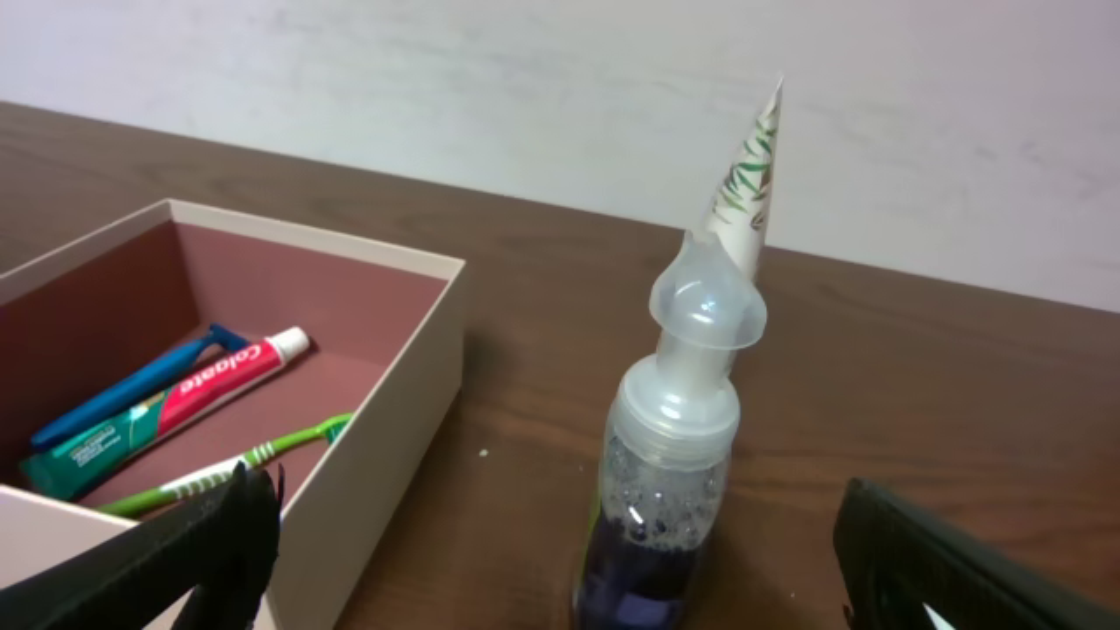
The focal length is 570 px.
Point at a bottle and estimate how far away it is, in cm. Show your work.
Location: (674, 410)
Edges: (608, 421), (731, 451)
Size in the image = sqrt((731 - 608)**2 + (451 - 421)**2) = 127 px
Physical size ~ 4.0 cm
Depth = focal length * physical size / size in the image = 570 * 4.0 / 127 = 18.0 cm
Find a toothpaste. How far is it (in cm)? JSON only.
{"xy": [63, 471], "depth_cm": 26.6}
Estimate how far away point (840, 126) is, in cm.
51.8
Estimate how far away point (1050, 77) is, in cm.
46.9
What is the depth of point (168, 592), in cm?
6.9
